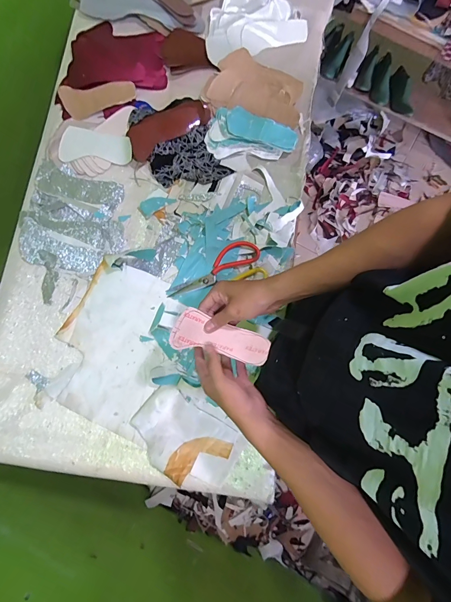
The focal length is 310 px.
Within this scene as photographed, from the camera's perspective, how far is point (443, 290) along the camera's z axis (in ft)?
0.848

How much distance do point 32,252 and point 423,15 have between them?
4.199ft

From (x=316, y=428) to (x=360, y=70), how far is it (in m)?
1.481

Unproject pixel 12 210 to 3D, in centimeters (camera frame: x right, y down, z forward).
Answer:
(-74.0, -31.4, 109.3)

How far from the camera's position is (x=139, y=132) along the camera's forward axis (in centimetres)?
67.6

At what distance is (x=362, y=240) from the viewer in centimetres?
39.6

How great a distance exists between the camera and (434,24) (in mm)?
942

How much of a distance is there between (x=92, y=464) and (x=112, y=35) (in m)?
0.944

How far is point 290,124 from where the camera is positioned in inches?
29.17

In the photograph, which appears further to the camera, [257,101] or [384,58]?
[384,58]

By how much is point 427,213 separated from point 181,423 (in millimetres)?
539

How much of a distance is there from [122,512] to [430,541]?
1031mm

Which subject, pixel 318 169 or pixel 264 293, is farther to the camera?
pixel 318 169

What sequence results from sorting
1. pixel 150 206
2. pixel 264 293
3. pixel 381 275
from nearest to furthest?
pixel 381 275 → pixel 264 293 → pixel 150 206

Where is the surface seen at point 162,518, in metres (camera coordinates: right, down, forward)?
(-0.217, 0.748, 1.080)

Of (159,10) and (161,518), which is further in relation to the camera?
(161,518)

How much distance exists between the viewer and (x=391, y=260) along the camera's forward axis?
0.388m

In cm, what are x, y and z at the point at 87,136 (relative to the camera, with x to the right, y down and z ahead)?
(-29.8, -35.5, 67.7)

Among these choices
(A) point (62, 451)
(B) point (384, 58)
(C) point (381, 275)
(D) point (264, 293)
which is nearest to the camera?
(C) point (381, 275)

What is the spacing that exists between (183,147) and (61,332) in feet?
1.576

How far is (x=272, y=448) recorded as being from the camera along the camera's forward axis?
1.355 ft

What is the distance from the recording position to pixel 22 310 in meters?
0.648

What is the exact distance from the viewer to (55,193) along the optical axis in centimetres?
67.5
